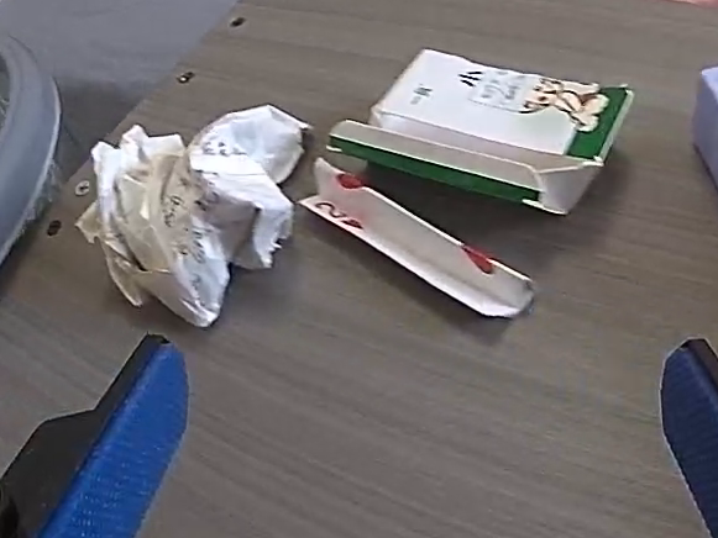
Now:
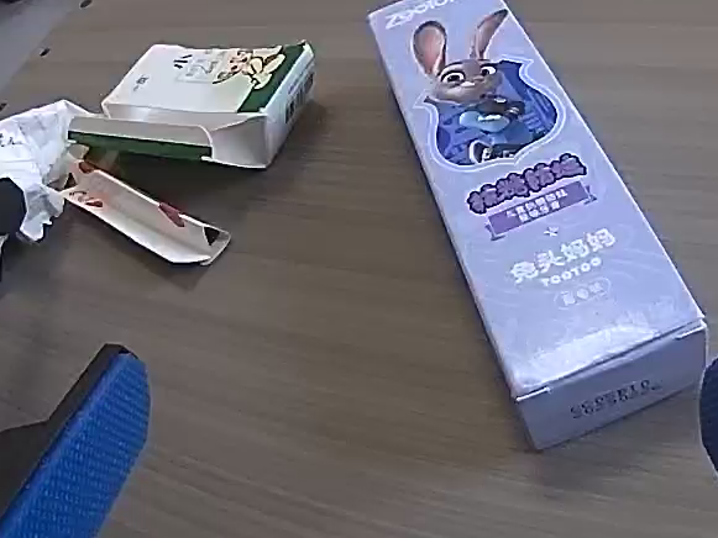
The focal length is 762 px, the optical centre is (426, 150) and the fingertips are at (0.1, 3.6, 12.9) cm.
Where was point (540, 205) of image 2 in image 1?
out of view
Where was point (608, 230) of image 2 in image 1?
out of view
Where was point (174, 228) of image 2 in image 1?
[477, 273]
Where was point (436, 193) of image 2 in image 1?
out of view
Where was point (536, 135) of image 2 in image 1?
out of view
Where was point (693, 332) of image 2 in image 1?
out of view
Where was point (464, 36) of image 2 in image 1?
out of view
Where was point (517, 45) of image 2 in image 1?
out of view
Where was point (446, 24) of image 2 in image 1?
out of view
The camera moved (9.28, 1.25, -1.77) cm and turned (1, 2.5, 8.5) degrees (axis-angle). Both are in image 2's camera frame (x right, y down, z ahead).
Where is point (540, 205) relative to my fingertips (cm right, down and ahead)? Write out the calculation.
Same point in image 1: out of view, so can't triangulate
Depth ~ 17.7 cm
Right of the camera = (x - centre x) * depth / focal length = (540 - 426) * 17.7 / 762 = 2.6 cm
Down from the camera = (y - centre y) * depth / focal length = (205 - 150) * 17.7 / 762 = 1.3 cm
From the fingertips = (right, down, depth) - fingertips = (2.6, 1.3, 17.7) - (0.1, 3.6, 12.9) = (2.5, -2.3, 4.8) cm
Would closing now pinch that exact spot? no
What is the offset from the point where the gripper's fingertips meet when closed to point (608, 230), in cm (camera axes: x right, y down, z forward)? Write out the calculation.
Same point in image 1: out of view, so can't triangulate
Depth ~ 16.7 cm
Right of the camera = (x - centre x) * depth / focal length = (608 - 426) * 16.7 / 762 = 4.0 cm
Down from the camera = (y - centre y) * depth / focal length = (230 - 150) * 16.7 / 762 = 1.8 cm
From the fingertips = (right, down, depth) - fingertips = (4.0, 1.8, 16.7) - (0.1, 3.6, 12.9) = (3.9, -1.8, 3.8) cm
Would closing now pinch that exact spot? no
